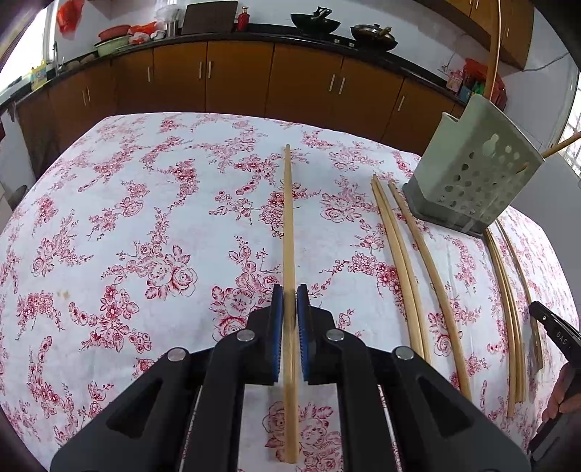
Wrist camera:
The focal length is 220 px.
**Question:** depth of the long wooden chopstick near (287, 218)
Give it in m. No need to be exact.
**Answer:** 0.17m

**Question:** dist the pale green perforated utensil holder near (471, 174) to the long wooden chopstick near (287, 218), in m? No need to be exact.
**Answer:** 0.18m

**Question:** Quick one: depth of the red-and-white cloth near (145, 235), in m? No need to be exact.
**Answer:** 0.14m

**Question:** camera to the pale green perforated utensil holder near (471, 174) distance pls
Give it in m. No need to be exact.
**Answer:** 0.16m

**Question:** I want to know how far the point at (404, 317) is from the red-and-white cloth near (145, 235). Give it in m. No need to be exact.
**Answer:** 0.19m

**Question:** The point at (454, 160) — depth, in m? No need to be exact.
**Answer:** 0.15m

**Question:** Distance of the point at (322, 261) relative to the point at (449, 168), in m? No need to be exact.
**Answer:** 0.15m

